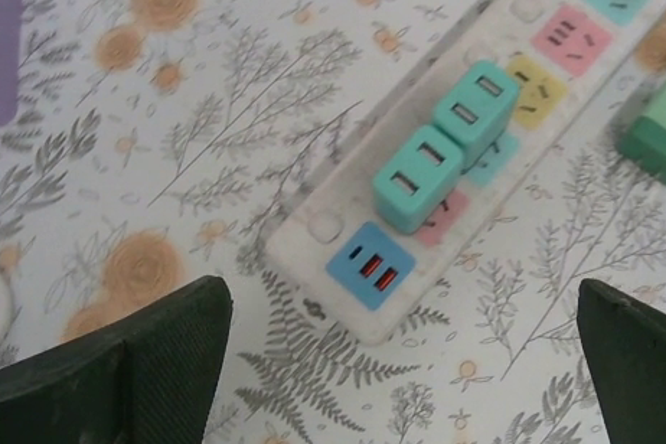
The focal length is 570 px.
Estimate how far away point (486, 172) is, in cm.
29.6
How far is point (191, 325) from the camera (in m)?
0.122
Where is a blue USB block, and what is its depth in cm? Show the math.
Position in the image: (474, 111)
Endpoints: (451, 138), (508, 76)
Apparent span = sqrt((508 - 451)^2 + (138 - 76)^2) = 84 px
Actual span: about 4.0 cm
Depth = focal length * actual span / apparent span = 570 * 4.0 / 84 = 27.1 cm
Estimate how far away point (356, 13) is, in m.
0.353
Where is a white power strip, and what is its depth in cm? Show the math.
Position in the image: (573, 15)
Endpoints: (436, 61), (542, 155)
Apparent span = sqrt((542 - 436)^2 + (155 - 61)^2) = 142 px
Actual span: about 7.8 cm
Depth = focal length * actual span / apparent span = 570 * 7.8 / 142 = 31.3 cm
